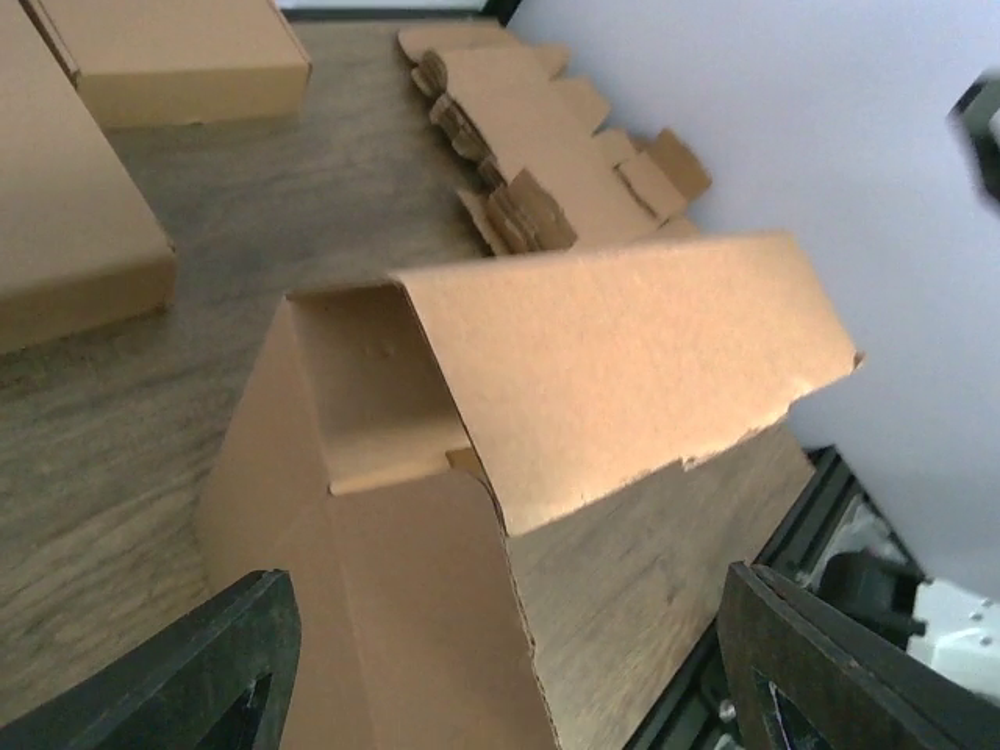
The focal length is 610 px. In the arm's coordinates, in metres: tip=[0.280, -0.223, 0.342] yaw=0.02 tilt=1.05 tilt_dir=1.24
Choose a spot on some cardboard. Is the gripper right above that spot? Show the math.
Cardboard: pixel (88, 261)
Going straight down, the gripper lands at: (360, 651)
Gap right in the picture ≈ -0.124 m
Gap up in the picture ≈ 0.219 m
Picture right, in the arm's axes = (cos(yaw), sin(yaw)) = (cos(0.02), sin(0.02)) = (1.000, 0.020)
Picture up, in the arm's axes = (-sin(yaw), cos(yaw)) = (-0.020, 1.000)
Move = gap right · picture right + gap up · picture up = -0.124 · (1.000, 0.020) + 0.219 · (-0.020, 1.000) = (-0.128, 0.217) m
Target = tip + move = (0.280, -0.223) + (-0.128, 0.217) = (0.152, -0.006) m
Distance to move = √((-0.128)² + 0.217²) = 0.252 m
Lined up (within 0.02 m)? 0.252 ≥ 0.02, so no
